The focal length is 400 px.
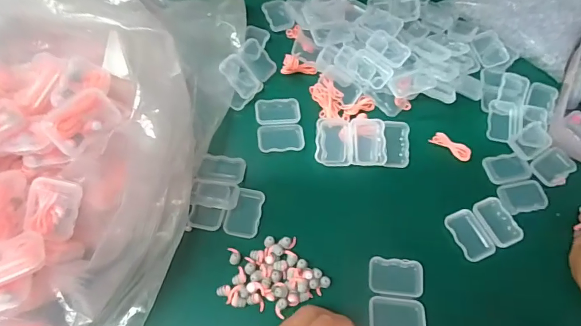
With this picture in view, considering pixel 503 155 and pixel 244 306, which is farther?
pixel 503 155

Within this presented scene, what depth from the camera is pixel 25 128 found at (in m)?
0.32

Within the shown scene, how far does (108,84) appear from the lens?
372 millimetres

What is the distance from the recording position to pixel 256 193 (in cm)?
46.1

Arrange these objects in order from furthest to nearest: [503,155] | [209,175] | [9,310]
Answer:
1. [503,155]
2. [209,175]
3. [9,310]

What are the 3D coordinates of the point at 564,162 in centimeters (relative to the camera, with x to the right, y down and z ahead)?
(34.3, -0.1, 50.7)

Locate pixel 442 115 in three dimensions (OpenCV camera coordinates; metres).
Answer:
(0.200, -0.063, 0.535)

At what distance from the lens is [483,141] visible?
1.724ft

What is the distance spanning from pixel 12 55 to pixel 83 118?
0.15 meters

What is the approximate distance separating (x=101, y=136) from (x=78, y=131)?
0.02 meters

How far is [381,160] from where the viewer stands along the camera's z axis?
1.597 feet

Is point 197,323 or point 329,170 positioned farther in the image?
point 329,170

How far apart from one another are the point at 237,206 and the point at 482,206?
0.944ft

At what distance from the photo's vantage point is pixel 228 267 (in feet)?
1.38

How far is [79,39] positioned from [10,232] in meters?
0.17

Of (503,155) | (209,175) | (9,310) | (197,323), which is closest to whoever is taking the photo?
(9,310)

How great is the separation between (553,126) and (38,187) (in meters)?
0.58

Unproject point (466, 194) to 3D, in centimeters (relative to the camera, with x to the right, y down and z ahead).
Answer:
(21.2, 3.8, 48.9)

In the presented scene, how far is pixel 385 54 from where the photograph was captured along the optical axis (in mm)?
554

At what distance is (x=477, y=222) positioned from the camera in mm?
465

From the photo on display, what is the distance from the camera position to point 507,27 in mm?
600

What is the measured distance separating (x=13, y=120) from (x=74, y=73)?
0.07 meters

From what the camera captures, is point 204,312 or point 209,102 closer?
point 204,312
